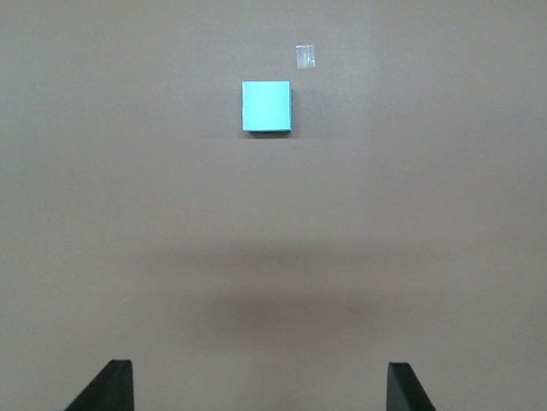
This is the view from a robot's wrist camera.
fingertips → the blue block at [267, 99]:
0.43 meters
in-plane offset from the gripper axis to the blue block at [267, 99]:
left by 0.02 meters / up by 0.16 meters
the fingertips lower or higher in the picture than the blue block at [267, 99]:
lower
